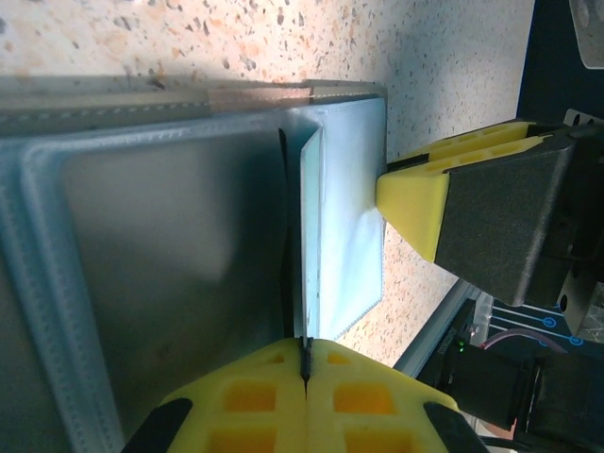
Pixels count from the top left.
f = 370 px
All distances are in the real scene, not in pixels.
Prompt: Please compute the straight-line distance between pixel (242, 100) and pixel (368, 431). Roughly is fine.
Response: Around 8 cm

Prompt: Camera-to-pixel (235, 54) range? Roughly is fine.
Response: Around 9 cm

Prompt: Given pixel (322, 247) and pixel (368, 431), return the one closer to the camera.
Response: Pixel (368, 431)

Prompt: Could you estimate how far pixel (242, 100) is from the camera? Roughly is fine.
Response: Around 10 cm

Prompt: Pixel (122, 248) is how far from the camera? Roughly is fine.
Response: Around 7 cm

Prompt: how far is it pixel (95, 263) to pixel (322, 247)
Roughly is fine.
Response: Around 8 cm

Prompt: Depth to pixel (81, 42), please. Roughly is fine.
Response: Around 7 cm

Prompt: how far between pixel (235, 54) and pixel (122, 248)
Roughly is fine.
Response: Around 6 cm

